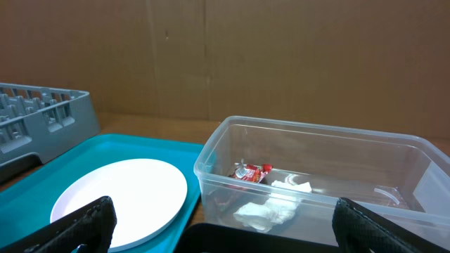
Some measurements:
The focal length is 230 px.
- Left or right: which way must the jaws travel to line up with the teal tray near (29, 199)?
- Left.
- Compute the distance along the gripper's forward axis from the finger tips to the teal tray.
- 20.3 centimeters.
- Should you shift left or right to be lined up with the plate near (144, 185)?
- Left.
